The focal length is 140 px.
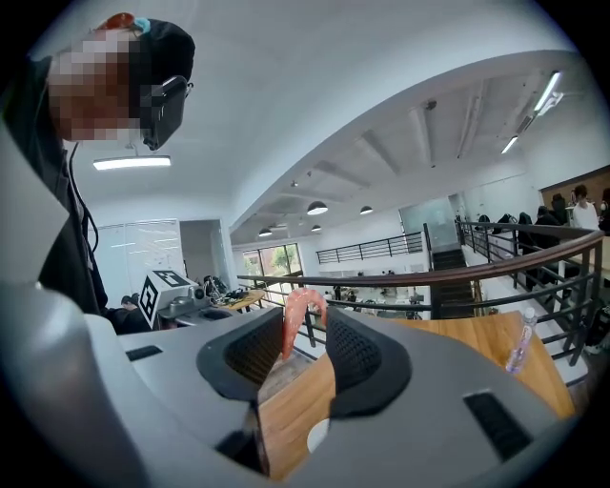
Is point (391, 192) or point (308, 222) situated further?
point (308, 222)

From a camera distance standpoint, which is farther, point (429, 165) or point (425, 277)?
point (429, 165)

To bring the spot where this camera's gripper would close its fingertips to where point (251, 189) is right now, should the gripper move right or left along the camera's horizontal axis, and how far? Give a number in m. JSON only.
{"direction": "left", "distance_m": 0.765}

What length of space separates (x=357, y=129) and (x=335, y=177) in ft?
11.766

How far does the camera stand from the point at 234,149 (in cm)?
232.6

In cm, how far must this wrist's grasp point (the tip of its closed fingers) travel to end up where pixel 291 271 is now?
754.5

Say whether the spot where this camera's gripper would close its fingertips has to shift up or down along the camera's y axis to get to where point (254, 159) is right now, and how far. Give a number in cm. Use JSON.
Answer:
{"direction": "up", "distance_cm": 123.5}

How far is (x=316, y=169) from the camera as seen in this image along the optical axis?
3.571 metres

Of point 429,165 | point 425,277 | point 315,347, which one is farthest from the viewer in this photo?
point 429,165

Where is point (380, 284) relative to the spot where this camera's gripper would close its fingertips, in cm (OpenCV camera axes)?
(48.3, 20.7, 72.2)

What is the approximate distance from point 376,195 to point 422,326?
575.9 cm

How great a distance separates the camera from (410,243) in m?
4.799

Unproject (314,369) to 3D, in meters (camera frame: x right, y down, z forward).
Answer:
(0.041, 0.566, 0.526)

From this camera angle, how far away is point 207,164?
2438mm

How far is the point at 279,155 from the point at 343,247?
19.606 ft

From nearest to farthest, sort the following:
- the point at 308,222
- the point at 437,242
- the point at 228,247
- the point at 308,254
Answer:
the point at 228,247
the point at 437,242
the point at 308,222
the point at 308,254

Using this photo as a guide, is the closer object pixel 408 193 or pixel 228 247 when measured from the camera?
pixel 228 247

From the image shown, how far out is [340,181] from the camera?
4451 millimetres

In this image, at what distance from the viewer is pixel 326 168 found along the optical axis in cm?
369.6

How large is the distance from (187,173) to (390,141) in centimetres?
477.2

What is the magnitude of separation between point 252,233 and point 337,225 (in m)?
4.129

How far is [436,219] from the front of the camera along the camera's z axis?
172.06 inches

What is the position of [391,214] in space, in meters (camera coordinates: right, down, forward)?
(3.462, -1.131, 5.246)

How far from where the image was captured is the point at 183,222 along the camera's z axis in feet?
7.279

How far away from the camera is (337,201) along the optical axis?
5.769 m

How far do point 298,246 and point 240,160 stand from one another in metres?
5.758

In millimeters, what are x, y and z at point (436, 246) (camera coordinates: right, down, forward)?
(5024, 126, 4424)
